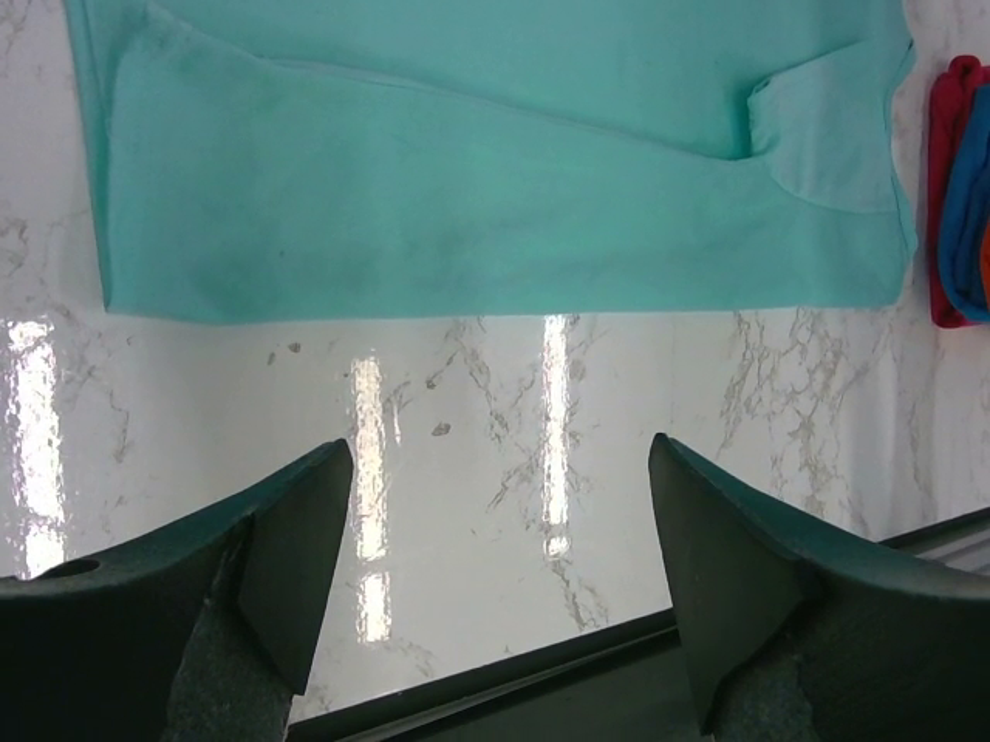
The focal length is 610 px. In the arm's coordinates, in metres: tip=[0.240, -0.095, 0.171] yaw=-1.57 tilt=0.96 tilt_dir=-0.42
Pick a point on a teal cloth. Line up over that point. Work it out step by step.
Teal cloth: at (303, 158)
Where the gripper would land: (331, 402)
Error right in the picture ≈ -0.012 m
Error up in the picture ≈ 0.113 m
Picture right, in the arm's axes = (cos(yaw), sin(yaw)) = (cos(-1.57), sin(-1.57)) = (0.001, -1.000)
Picture up, in the arm's axes = (-sin(yaw), cos(yaw)) = (1.000, 0.001)
Move = error right · picture right + error up · picture up = -0.012 · (0.001, -1.000) + 0.113 · (1.000, 0.001) = (0.113, 0.012) m
Goal = tip + move = (0.240, -0.095) + (0.113, 0.012) = (0.353, -0.083) m
Distance to move = √(0.113² + 0.012²) = 0.114 m
Already lined up (within 0.02 m)? 0.114 ≥ 0.02, so no
